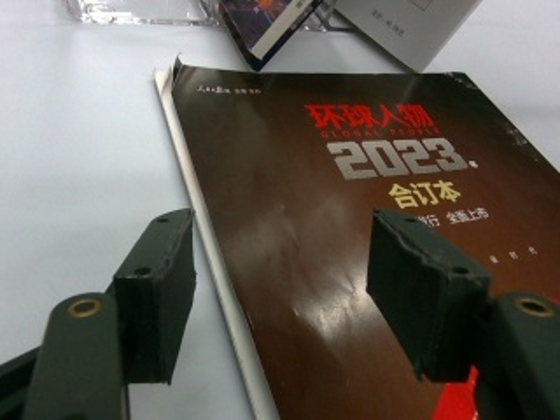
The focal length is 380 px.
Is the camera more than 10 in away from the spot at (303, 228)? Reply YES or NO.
NO

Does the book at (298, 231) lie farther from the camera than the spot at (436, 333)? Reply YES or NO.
YES

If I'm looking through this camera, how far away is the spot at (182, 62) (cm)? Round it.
about 19 cm

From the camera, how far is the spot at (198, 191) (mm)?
about 141 mm

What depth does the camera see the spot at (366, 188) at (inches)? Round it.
about 7 in

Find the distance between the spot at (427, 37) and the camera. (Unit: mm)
about 240 mm

